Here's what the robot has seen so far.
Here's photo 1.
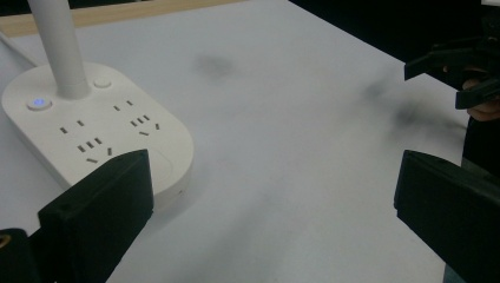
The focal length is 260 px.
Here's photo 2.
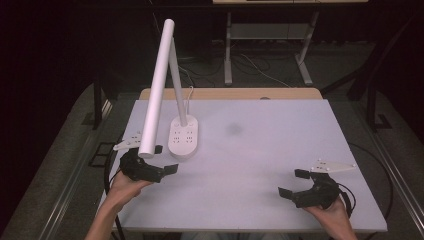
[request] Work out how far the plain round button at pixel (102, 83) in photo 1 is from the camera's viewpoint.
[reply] 23.5 centimetres
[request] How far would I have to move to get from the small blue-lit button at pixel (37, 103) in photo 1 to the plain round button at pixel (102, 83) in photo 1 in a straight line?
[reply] 5.1 centimetres
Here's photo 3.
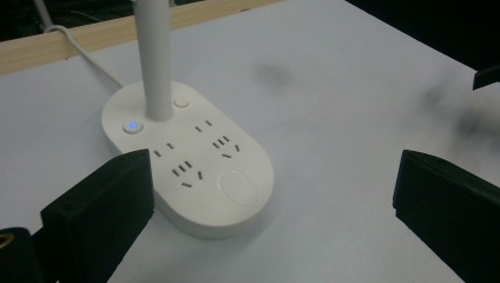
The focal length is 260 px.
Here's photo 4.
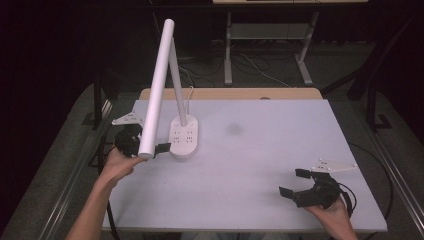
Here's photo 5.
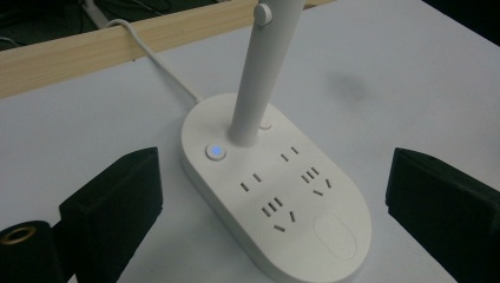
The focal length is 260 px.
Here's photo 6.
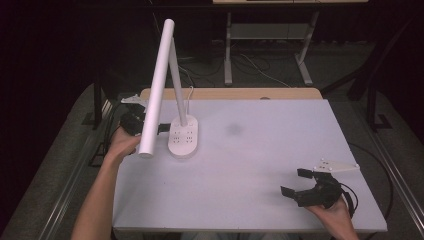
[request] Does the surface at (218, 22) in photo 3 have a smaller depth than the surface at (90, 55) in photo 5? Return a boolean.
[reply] False
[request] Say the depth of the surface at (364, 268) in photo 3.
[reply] 22.4 centimetres
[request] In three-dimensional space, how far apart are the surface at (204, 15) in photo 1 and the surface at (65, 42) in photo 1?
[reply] 31.9 centimetres
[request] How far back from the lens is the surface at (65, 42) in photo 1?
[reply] 18.3 centimetres
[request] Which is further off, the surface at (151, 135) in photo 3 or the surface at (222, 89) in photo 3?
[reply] The surface at (222, 89) in photo 3
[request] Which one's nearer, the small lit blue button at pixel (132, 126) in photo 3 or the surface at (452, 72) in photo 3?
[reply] The small lit blue button at pixel (132, 126) in photo 3
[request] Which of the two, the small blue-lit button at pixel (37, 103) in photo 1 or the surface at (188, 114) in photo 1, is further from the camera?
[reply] The surface at (188, 114) in photo 1
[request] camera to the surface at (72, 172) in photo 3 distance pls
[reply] 22.0 centimetres
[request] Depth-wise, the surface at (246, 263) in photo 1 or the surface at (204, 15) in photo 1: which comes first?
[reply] The surface at (246, 263) in photo 1
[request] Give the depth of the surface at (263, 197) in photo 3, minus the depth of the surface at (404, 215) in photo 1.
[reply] 12.4 centimetres
